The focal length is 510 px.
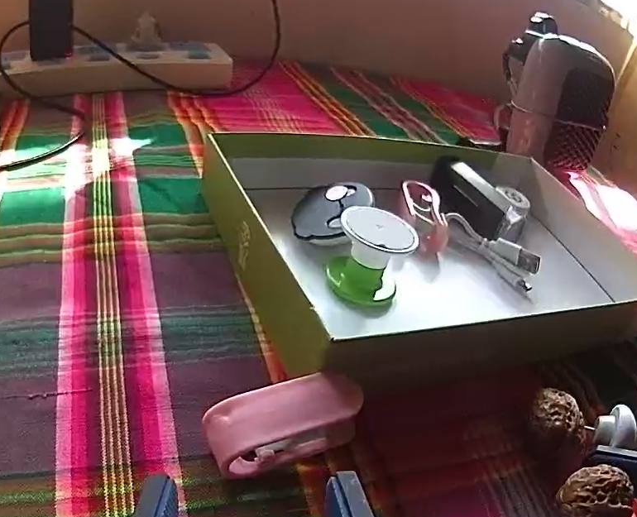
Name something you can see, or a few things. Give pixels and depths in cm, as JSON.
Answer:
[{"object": "plaid cloth", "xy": [43, 374], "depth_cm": 15.5}, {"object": "green tray", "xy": [489, 340], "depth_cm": 18.6}, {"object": "pink case", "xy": [283, 423], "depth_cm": 13.8}]

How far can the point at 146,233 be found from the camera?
0.748 ft

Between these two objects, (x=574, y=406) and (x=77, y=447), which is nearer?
(x=77, y=447)

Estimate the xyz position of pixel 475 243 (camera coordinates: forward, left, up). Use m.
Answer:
(0.285, -0.090, 0.011)

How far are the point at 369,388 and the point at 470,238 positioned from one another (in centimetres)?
14.4

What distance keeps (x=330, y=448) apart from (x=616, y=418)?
0.398 ft

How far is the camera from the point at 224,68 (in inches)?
16.18

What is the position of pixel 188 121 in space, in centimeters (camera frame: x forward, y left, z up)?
(34.4, 8.8, 9.9)

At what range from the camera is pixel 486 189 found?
0.297m

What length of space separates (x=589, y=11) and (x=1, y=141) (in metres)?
0.773

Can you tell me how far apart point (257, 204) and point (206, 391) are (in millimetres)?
124

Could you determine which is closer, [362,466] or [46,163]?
[362,466]

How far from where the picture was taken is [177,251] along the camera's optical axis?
22.3cm

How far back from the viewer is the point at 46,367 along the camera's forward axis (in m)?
0.157

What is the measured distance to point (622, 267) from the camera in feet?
0.942

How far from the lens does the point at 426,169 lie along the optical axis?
1.047ft

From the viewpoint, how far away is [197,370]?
0.172 meters

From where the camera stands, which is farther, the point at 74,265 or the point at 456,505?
the point at 74,265
